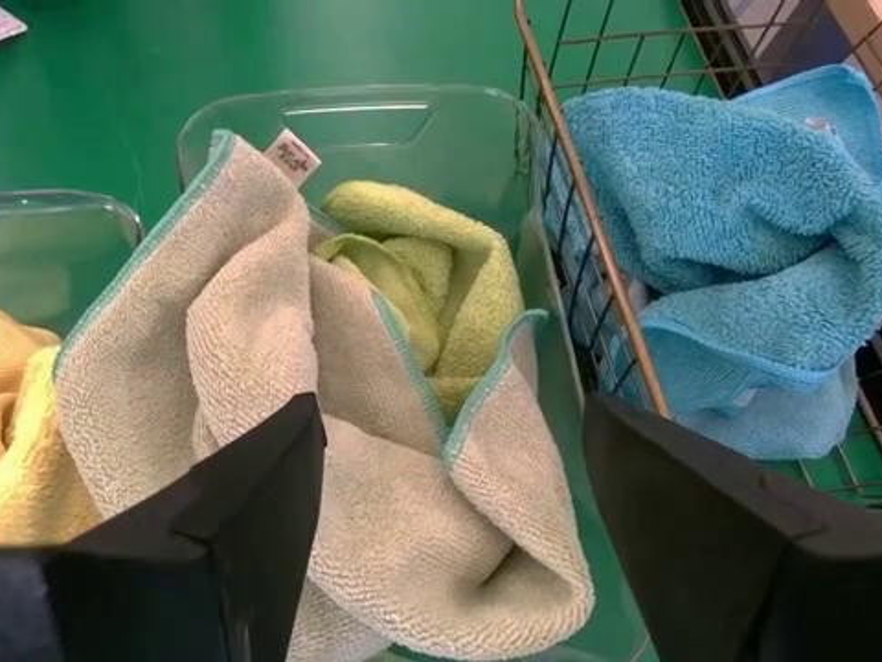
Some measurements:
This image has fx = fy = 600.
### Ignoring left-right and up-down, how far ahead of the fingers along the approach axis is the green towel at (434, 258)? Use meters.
0.223 m

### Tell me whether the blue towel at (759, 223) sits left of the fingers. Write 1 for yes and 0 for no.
0

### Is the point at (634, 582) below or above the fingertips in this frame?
below

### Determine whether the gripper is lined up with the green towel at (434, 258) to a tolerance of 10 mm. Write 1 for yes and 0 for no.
0

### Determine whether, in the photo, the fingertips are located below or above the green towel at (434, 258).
below

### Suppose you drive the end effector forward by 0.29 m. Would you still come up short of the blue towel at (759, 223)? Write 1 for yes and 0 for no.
0

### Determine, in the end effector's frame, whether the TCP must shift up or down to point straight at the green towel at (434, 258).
down

